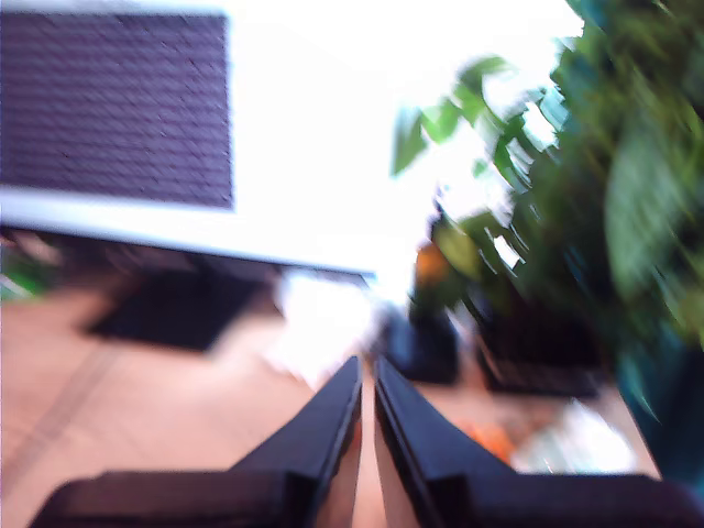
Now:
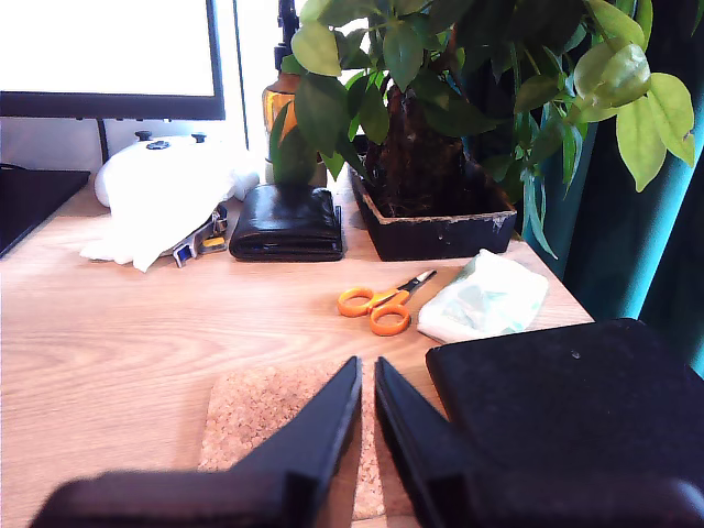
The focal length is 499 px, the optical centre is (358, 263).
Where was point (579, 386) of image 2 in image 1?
out of view
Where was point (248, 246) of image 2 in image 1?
hidden
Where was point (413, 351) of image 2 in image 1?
hidden
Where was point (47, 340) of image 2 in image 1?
[246, 437]
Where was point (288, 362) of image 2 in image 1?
hidden
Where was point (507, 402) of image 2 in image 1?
out of view
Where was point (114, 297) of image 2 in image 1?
[288, 404]
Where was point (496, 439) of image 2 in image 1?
out of view
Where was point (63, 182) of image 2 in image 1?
[249, 284]
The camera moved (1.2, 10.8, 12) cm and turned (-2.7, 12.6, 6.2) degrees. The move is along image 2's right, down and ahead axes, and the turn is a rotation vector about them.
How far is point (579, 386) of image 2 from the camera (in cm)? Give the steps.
Same point in image 1: out of view, so can't triangulate
Depth by eye: about 25.8 cm
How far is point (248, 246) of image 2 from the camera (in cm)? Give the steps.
Same point in image 1: hidden, so can't triangulate
Depth by eye: about 41.4 cm
